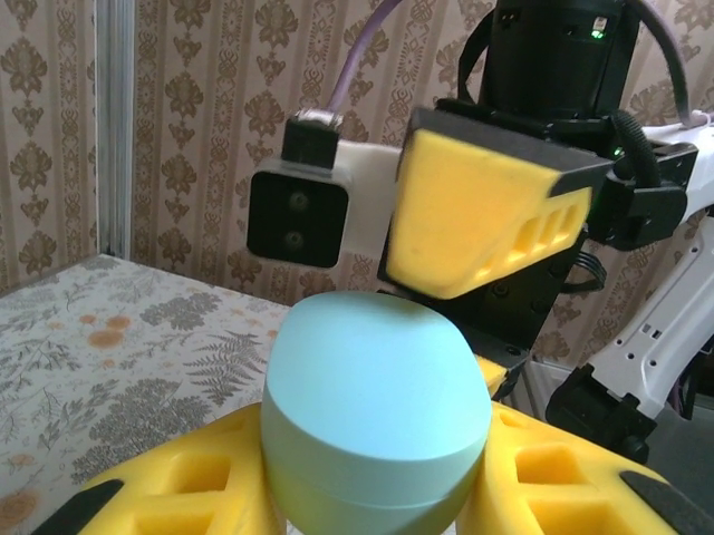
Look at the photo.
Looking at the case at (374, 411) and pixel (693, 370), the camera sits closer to the case at (374, 411).
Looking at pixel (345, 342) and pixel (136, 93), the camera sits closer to pixel (345, 342).
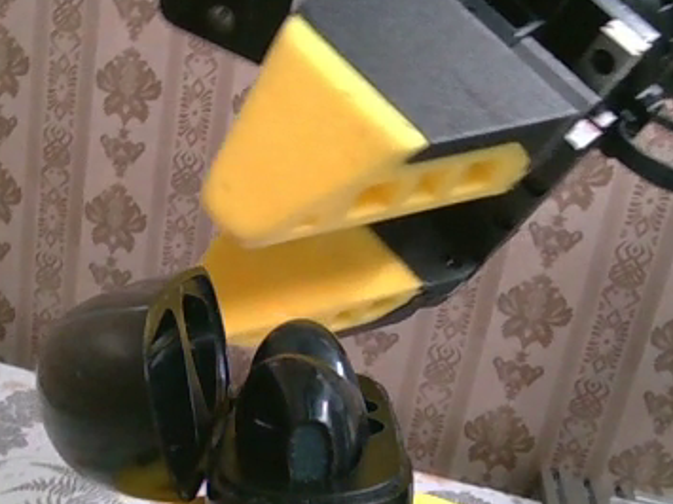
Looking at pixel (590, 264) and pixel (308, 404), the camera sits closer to pixel (308, 404).
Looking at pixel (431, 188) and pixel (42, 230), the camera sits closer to pixel (431, 188).
